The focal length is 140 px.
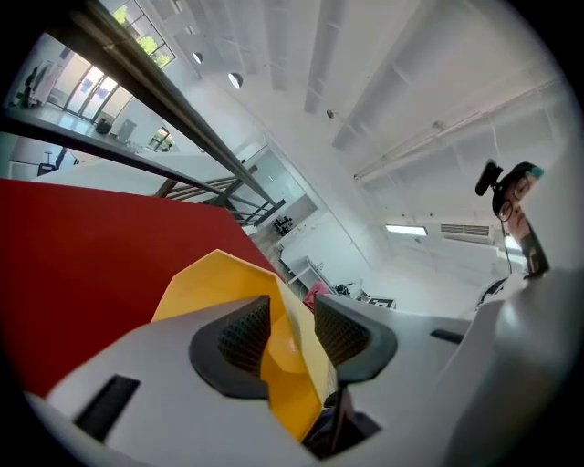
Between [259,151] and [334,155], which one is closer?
[334,155]

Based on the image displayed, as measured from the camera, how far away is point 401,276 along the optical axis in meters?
3.387

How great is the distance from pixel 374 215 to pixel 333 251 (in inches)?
74.74

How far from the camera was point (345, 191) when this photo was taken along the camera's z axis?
13.753 ft

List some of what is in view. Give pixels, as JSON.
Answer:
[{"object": "thin yellow wall", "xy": [220, 284]}]

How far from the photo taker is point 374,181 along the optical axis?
3.522 m

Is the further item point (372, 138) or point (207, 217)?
point (372, 138)

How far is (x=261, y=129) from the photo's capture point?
3.775m

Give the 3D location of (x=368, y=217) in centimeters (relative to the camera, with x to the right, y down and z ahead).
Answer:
(260.0, -41.9, 436.0)

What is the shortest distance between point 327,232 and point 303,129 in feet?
11.014

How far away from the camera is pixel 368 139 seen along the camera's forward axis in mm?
2694

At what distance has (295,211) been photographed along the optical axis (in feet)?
18.426

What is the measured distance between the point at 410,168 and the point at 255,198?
4407 mm

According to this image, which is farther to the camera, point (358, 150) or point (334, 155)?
point (334, 155)

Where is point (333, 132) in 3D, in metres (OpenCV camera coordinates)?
(1.216, -2.859, 3.476)

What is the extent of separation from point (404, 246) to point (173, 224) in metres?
5.612

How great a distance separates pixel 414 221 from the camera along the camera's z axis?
303.2 centimetres

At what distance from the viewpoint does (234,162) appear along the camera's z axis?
26.44 inches
